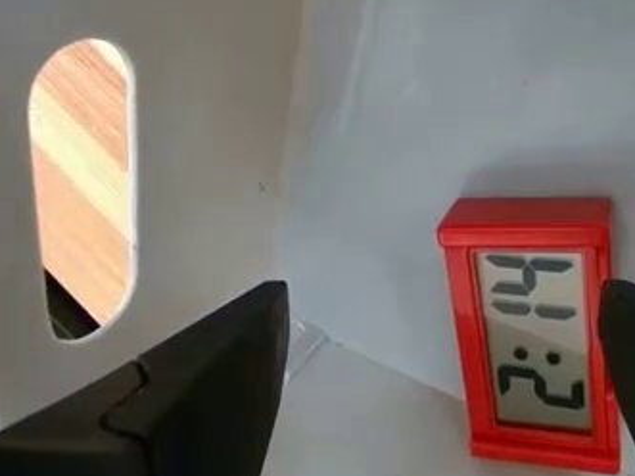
Figure out whether pixel column 350, row 221 or pixel column 503, row 79 is nearer the camera.

Pixel column 503, row 79.

Figure out whether pixel column 20, row 62 or pixel column 123, row 279 is nearer the camera.

Pixel column 20, row 62.

Figure out whether pixel column 236, row 421 or pixel column 315, row 306 is nearer the camera.

Pixel column 236, row 421.

Depth to pixel column 4, row 4, please. (Unit: cm)

About 8.9 centimetres.

